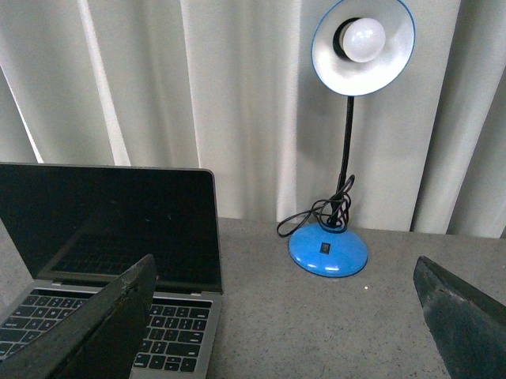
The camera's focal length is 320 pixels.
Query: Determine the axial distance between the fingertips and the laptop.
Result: 27.2 centimetres
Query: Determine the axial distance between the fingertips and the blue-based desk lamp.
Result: 33.3 centimetres
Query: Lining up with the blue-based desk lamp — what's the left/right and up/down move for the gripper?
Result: 12.1 centimetres right / 4.5 centimetres up
